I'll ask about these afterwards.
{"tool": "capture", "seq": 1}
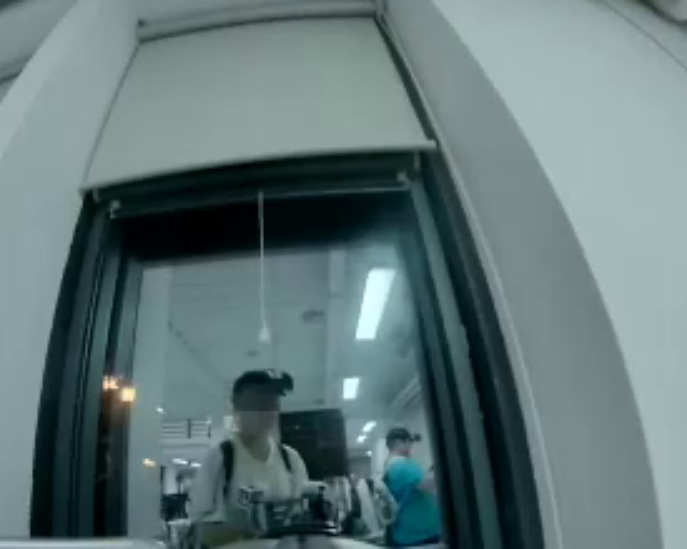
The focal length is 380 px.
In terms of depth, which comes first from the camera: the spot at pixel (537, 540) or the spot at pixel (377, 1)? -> the spot at pixel (537, 540)
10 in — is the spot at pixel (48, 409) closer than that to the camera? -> no
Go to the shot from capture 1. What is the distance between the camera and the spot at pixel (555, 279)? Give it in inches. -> 17.8 in
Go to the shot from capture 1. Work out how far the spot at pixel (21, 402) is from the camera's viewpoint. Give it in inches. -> 16.9 in
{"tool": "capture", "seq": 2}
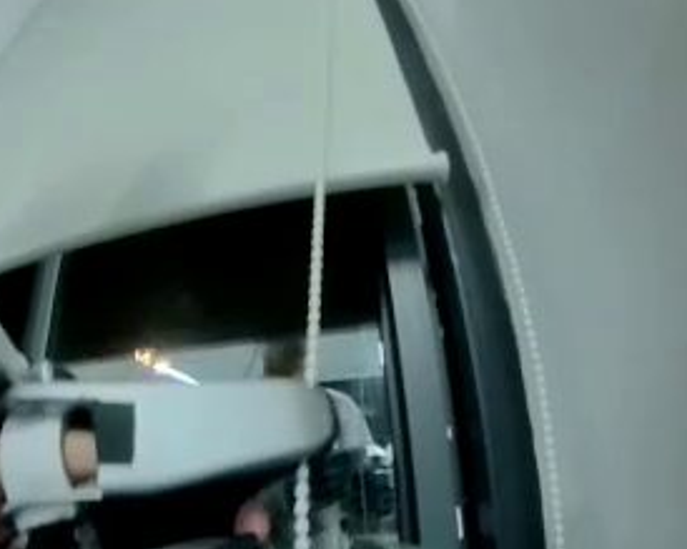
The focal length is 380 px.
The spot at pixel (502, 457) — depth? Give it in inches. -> 8.8 in
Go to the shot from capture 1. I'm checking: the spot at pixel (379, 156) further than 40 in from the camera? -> no
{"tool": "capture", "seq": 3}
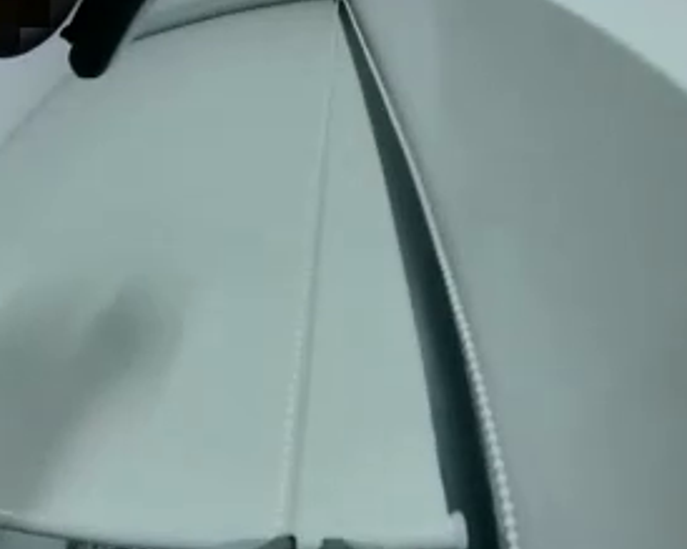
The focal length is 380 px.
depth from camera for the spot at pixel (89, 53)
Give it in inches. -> 7.8 in
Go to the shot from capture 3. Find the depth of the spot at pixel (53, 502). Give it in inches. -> 7.5 in
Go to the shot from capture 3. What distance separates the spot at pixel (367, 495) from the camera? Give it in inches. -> 7.8 in
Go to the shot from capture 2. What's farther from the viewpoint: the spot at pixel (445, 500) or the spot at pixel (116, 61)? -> the spot at pixel (116, 61)
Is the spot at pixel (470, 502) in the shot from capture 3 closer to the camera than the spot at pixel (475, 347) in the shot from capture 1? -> yes
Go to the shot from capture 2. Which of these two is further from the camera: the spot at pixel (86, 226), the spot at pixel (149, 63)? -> the spot at pixel (149, 63)
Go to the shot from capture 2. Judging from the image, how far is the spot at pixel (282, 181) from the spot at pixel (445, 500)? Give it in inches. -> 11.1 in
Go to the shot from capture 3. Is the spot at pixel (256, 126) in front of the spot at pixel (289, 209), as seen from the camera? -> no
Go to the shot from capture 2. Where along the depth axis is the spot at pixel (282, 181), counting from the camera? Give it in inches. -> 12.2 in
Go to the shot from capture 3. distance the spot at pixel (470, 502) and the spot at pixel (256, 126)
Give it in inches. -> 18.9 in
